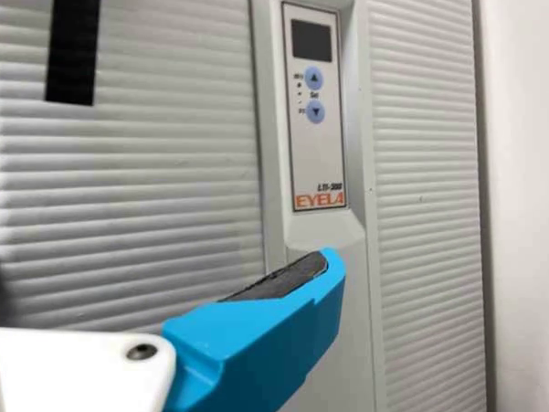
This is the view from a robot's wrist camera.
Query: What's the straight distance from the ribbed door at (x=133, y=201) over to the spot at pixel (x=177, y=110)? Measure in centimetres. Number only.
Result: 3.3
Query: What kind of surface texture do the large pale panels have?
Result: They are covered in evenly spaced horizontal ridges.
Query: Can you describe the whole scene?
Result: A pale appliance with ridged panels fills most of the view, with a narrow control strip bearing a dark display, two round blue buttons and the brand name EYELA. A bright blue gripper finger with a dark pad reaches in from the lower left, attached to a white part. A plain light wall is visible on the right.
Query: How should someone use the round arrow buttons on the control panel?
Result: Press one button at a time, gently, so that only the intended setting changes.
